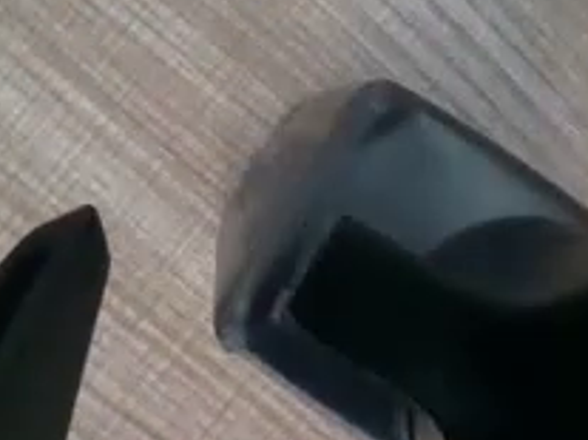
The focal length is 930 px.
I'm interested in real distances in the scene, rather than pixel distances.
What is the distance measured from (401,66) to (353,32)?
1.2cm

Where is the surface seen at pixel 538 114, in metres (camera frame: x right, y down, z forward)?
(0.054, -0.023, 0.203)

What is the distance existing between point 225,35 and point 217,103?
0.046ft

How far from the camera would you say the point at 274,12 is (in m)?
0.20

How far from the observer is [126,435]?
0.662 feet

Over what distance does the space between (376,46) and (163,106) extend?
4.6 cm

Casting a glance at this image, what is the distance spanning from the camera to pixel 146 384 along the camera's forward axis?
0.20 metres

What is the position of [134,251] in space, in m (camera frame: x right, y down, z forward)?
(-0.032, 0.007, 0.199)

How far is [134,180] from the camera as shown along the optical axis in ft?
0.65

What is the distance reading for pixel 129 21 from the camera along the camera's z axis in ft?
0.64

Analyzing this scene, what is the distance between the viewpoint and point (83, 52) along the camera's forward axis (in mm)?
195

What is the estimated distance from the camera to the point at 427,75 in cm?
20.1

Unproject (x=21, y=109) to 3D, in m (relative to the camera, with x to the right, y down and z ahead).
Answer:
(-0.054, -0.022, 0.195)

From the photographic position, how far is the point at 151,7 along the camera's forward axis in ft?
0.64

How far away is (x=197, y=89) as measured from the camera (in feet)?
0.65

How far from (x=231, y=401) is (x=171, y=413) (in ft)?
0.04
